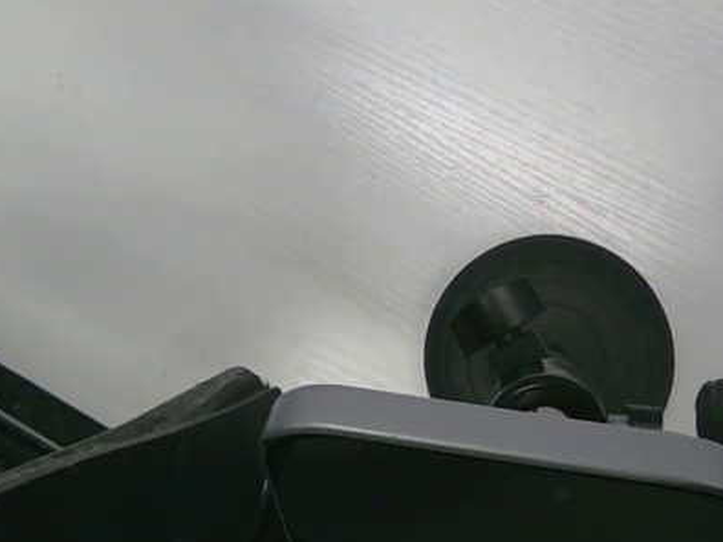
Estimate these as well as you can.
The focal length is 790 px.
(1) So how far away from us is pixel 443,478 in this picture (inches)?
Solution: 4.3 in.
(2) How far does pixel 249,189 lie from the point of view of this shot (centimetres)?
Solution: 39.6 cm.
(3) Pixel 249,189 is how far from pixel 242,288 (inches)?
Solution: 1.9 in.
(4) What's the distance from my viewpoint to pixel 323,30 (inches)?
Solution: 15.3 in.
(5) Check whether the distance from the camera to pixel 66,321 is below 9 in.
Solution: No.
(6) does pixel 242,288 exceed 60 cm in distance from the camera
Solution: No.
